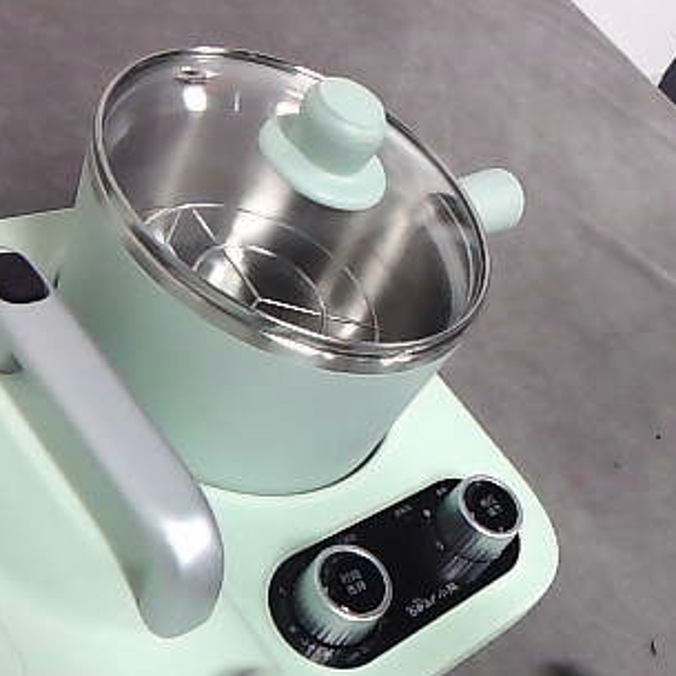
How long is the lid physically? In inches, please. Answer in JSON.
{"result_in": 6.1}
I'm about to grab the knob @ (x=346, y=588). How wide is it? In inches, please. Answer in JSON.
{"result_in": 1.5}
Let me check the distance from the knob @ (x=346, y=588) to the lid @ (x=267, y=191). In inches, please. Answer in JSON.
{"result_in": 6.0}
